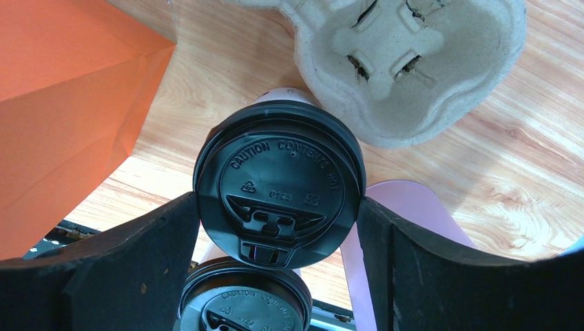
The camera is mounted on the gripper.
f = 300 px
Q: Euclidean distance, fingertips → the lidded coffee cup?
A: approximately 0.018m
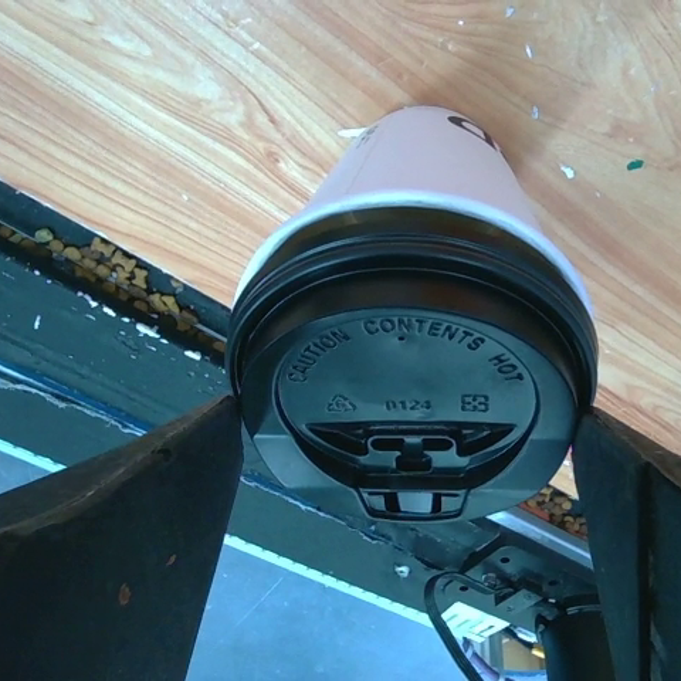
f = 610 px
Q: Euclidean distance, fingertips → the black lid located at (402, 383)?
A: approximately 0.023m
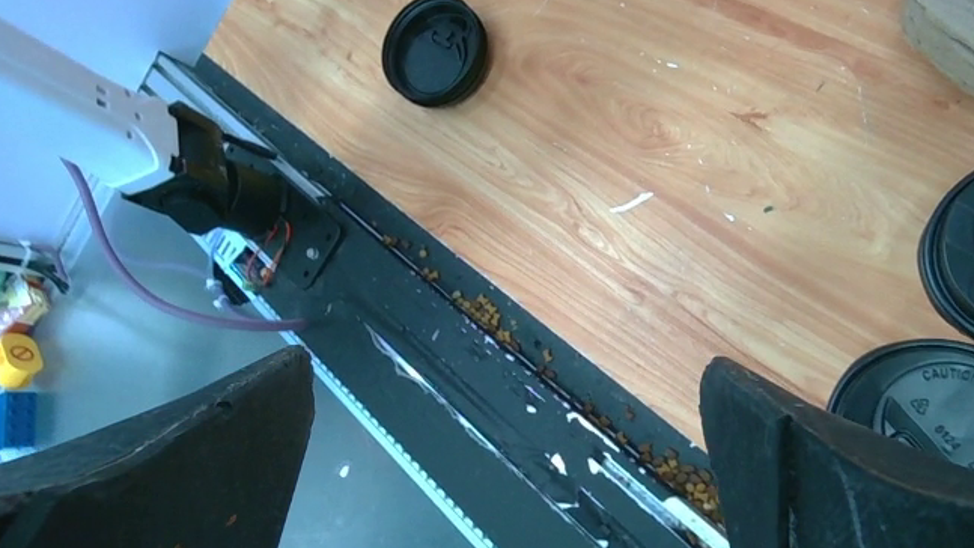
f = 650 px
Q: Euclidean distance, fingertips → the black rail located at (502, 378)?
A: approximately 0.353m
